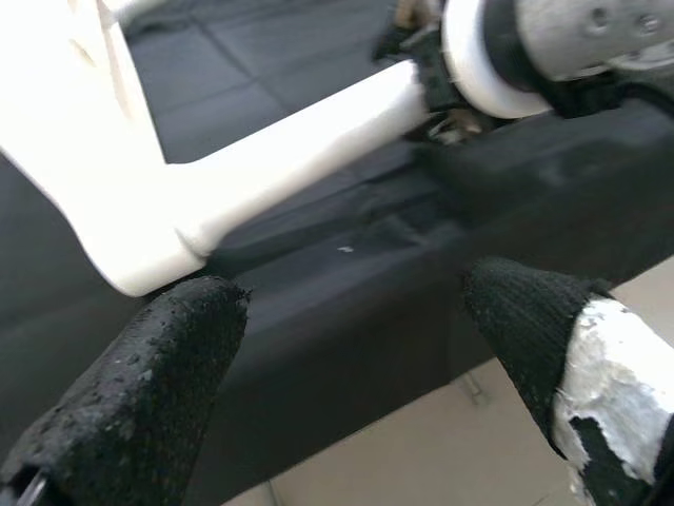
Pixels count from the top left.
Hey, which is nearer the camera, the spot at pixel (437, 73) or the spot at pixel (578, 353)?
the spot at pixel (578, 353)
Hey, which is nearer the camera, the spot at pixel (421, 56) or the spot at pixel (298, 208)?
the spot at pixel (421, 56)
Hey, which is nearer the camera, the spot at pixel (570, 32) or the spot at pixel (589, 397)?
the spot at pixel (589, 397)
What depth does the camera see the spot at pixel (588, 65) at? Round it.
0.16 metres
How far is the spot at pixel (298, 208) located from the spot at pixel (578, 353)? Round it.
0.24 metres
